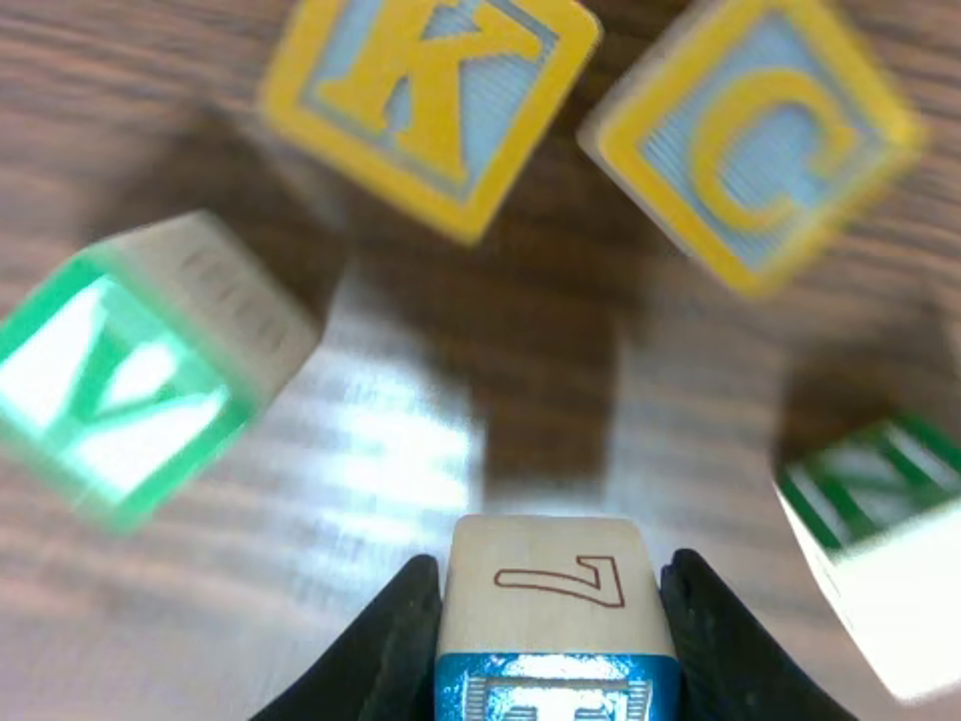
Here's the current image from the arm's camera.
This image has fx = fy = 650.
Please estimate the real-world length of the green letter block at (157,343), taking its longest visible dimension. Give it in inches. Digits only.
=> 1.7
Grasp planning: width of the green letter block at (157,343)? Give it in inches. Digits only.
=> 1.2
